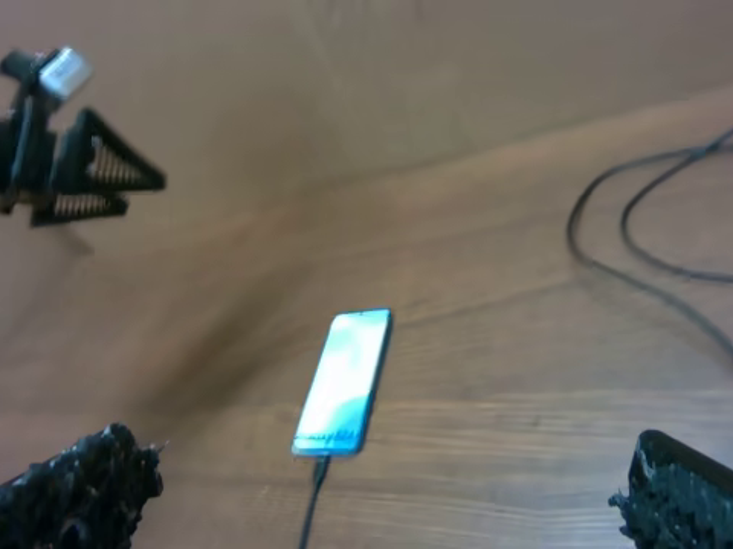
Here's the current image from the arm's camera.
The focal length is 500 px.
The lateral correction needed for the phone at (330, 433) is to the left.
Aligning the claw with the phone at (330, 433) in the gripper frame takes 6 cm left and 26 cm down.
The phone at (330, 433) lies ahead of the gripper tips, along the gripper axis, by 29 cm.
